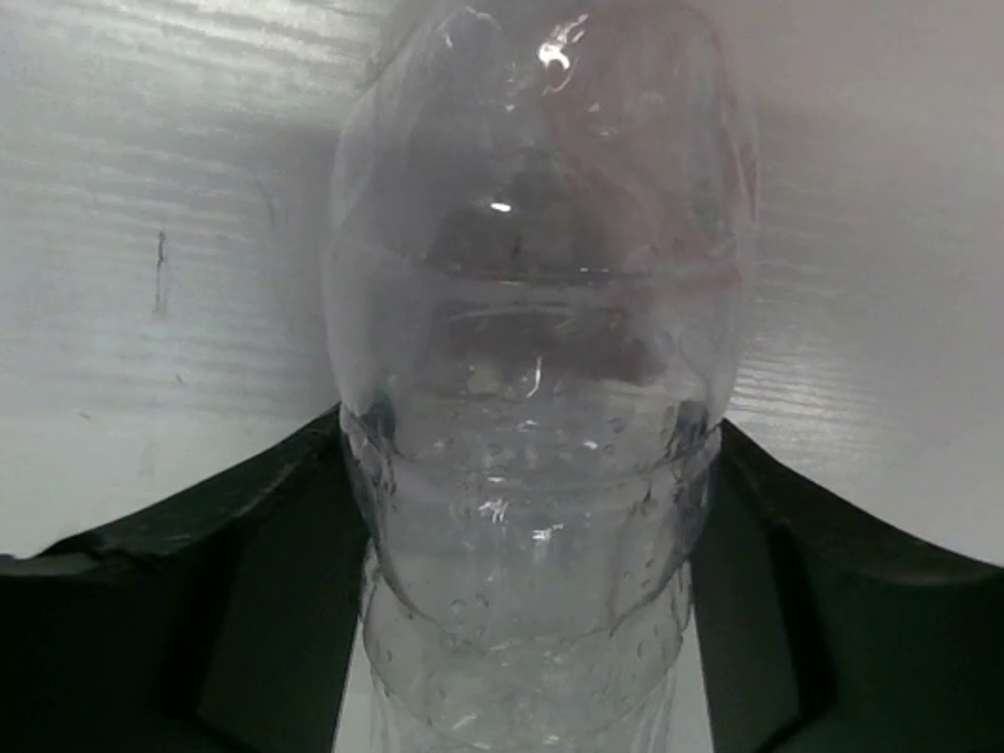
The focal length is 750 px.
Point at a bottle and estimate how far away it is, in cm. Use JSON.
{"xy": [544, 183], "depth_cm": 12.9}
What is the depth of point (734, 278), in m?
0.152
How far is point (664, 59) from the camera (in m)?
0.128
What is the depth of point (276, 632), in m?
0.091
